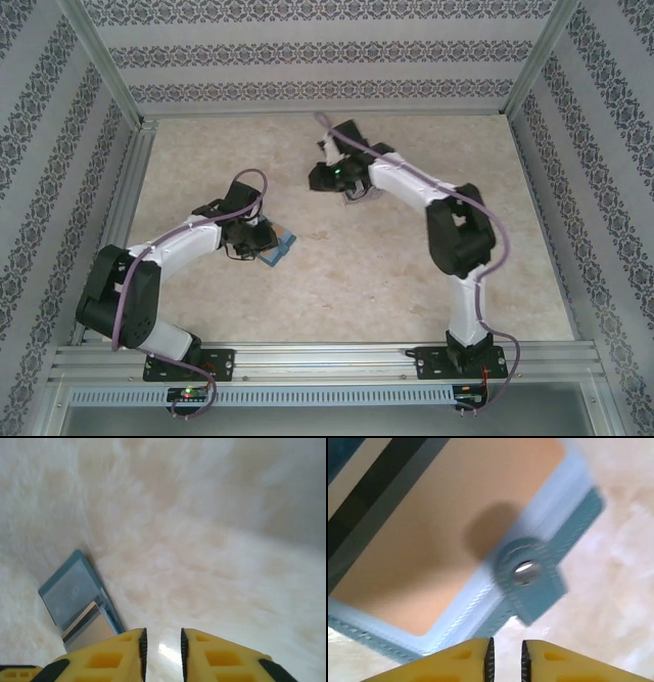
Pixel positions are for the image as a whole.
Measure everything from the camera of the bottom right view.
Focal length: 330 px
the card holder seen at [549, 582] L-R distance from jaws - Right by 15 millimetres.
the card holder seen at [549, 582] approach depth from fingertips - 32 millimetres.
